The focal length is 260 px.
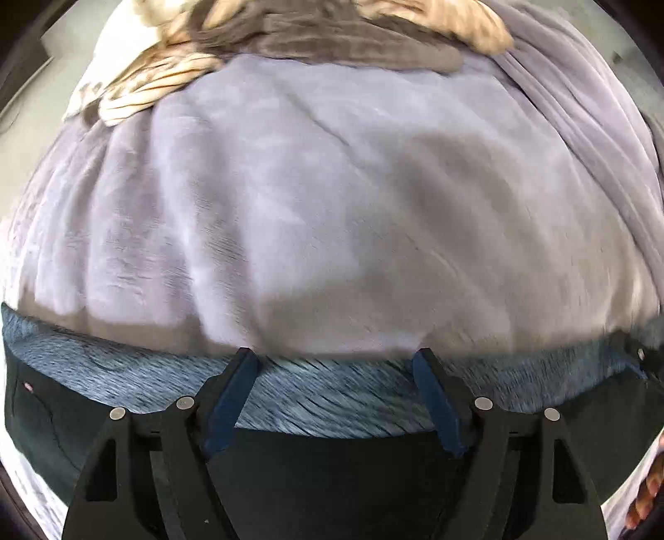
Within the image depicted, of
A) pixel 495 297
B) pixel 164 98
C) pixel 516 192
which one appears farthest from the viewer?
pixel 164 98

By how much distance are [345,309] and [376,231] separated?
36mm

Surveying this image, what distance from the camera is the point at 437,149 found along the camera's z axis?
0.418 ft

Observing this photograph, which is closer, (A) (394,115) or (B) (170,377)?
(B) (170,377)

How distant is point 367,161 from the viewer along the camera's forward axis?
0.122m

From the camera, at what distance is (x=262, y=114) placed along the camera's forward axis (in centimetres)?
13.8

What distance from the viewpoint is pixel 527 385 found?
0.294 ft

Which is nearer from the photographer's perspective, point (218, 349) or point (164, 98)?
point (218, 349)

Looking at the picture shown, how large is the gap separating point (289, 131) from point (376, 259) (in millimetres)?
94

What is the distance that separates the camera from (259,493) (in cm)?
8.0

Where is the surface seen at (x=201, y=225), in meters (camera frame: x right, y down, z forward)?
(-0.064, -0.028, 0.111)

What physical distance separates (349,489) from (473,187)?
15.9cm

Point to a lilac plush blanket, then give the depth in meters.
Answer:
(311, 207), 0.112 meters

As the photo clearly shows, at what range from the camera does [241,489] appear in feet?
0.263

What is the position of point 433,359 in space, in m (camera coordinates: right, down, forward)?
(0.038, 0.029, 0.088)

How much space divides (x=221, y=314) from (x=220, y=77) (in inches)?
8.92

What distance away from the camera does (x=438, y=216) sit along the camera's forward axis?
4.38 inches

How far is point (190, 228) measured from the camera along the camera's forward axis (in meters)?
0.110
